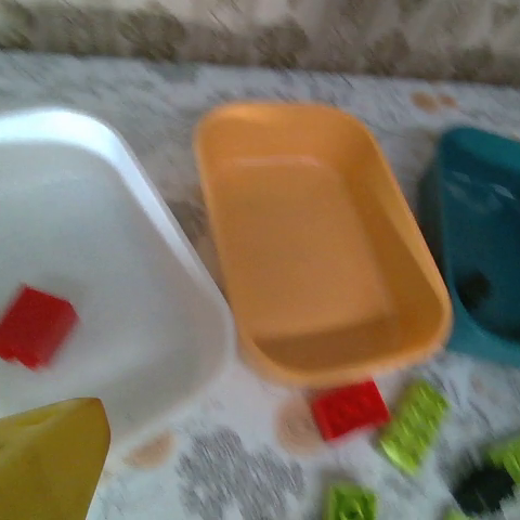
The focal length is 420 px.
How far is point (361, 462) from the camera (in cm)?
30.6
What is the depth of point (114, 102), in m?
0.408
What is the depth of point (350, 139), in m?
0.399
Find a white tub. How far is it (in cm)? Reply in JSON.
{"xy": [89, 218], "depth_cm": 33.5}
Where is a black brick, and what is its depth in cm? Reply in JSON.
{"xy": [473, 289], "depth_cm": 37.1}
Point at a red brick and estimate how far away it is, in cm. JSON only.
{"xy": [31, 325], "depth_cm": 25.9}
